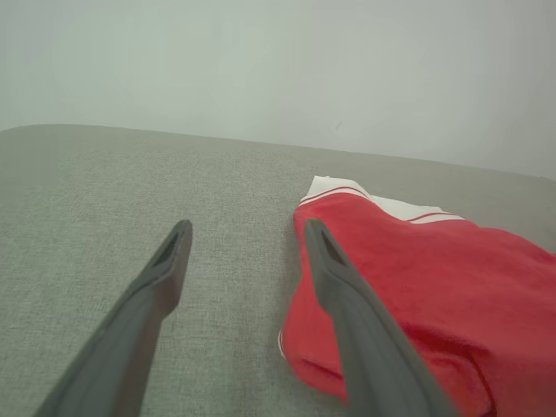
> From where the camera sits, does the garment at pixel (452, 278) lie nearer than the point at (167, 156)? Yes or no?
Yes.
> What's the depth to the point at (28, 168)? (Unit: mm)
269 millimetres.
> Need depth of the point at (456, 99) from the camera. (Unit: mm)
641 millimetres.
